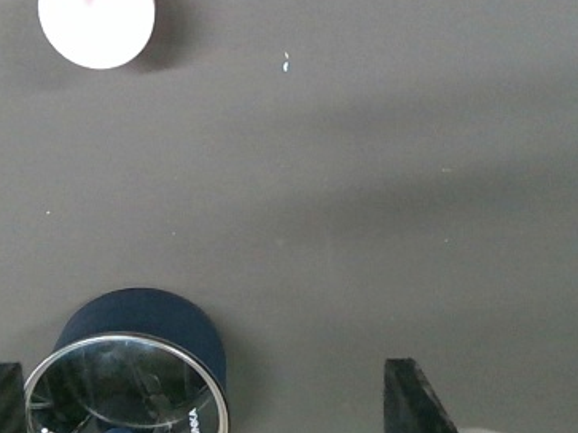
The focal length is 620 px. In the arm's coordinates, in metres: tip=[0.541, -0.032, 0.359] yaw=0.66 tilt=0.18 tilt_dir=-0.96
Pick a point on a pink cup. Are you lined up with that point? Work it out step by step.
Pink cup: at (99, 10)
Where the gripper would land: (236, 128)
Error right in the image ≈ -0.100 m
Error up in the image ≈ 0.098 m
Image right, in the arm's axes = (cos(yaw), sin(yaw)) = (cos(0.66), sin(0.66)) = (0.790, 0.613)
Image up, in the arm's axes = (-sin(yaw), cos(yaw)) = (-0.613, 0.790)
Move = error right · image right + error up · image up = -0.100 · (0.790, 0.613) + 0.098 · (-0.613, 0.790) = (-0.139, 0.016) m
Goal = tip + move = (0.541, -0.032) + (-0.139, 0.016) = (0.402, -0.016) m
Distance to move = √((-0.139)² + 0.016²) = 0.140 m
Lined up (within 0.02 m)? 0.140 ≥ 0.02, so no
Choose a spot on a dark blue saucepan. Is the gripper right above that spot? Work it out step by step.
Dark blue saucepan: at (147, 319)
Where the gripper would land: (236, 128)
Error right in the image ≈ -0.076 m
Error up in the image ≈ -0.149 m
Image right, in the arm's axes = (cos(yaw), sin(yaw)) = (cos(0.66), sin(0.66)) = (0.790, 0.613)
Image up, in the arm's axes = (-sin(yaw), cos(yaw)) = (-0.613, 0.790)
Move = error right · image right + error up · image up = -0.076 · (0.790, 0.613) + (-0.149) · (-0.613, 0.790) = (0.031, -0.164) m
Goal = tip + move = (0.541, -0.032) + (0.031, -0.164) = (0.572, -0.196) m
Distance to move = √(0.031² + (-0.164)²) = 0.167 m
Lined up (within 0.02 m)? 0.167 ≥ 0.02, so no
